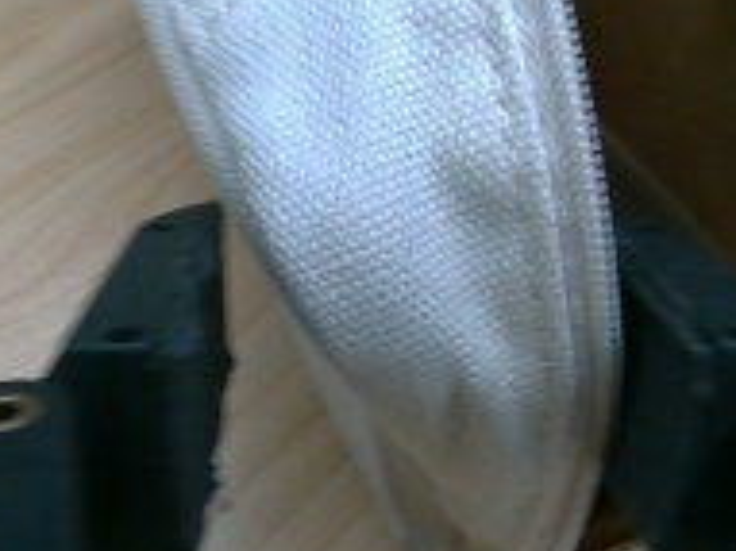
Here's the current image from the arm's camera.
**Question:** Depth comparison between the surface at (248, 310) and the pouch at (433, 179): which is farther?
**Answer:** surface at (248, 310)

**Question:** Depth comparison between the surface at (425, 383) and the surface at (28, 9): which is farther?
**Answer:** surface at (28, 9)

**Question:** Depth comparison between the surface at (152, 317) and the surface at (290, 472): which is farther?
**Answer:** surface at (290, 472)

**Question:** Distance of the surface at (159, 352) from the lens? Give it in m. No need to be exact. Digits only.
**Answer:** 0.08

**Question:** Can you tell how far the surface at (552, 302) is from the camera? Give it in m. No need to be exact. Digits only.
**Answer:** 0.08

